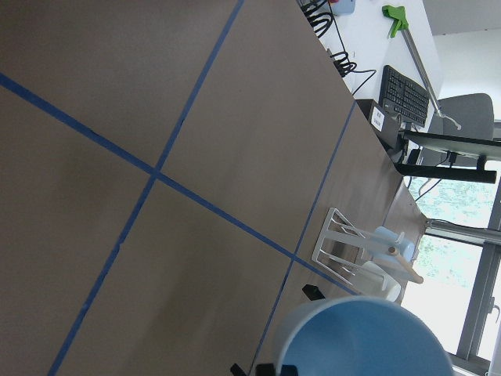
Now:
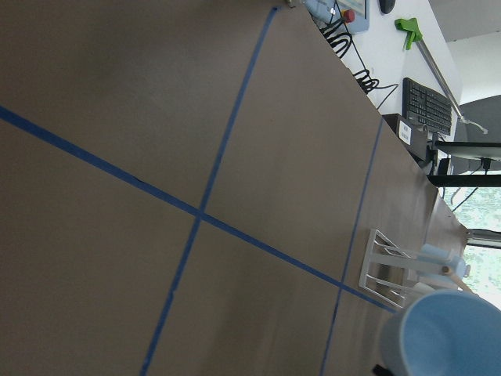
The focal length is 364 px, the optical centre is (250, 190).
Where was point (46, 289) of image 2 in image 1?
out of view
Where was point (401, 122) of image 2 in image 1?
[375, 108]
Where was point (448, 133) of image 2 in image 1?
[422, 125]
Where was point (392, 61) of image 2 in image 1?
[374, 46]
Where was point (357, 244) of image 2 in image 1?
[314, 220]
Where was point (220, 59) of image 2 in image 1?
[190, 22]
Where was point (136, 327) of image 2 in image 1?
[82, 273]
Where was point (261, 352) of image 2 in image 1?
[207, 311]
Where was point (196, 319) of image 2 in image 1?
[144, 273]
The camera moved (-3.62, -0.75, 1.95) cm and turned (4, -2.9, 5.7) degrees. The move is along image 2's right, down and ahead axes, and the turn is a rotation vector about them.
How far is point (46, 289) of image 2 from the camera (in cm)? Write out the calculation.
Match in image 1: out of view, so can't triangulate
Depth ≈ 35.1 cm
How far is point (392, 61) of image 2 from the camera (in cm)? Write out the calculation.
Match in image 1: (374, 46)
Lens distortion: small
Corrected for the turn = (374, 46) rotated by (-4, 2.9, -5.7) degrees = (378, 60)
Disparity in x = 378 − 392 = -14 px
Pixels from centre = 378 − 250 = 128 px
Depth = (focal length × move right − pixels from centre × move ahead) ÷ disparity = (364 × (-3.62) − 128 × 1.95) ÷ (-14) = (-1317.68 − 249.6) ÷ (-14) = -1567.28 ÷ (-14) = 111.9 cm
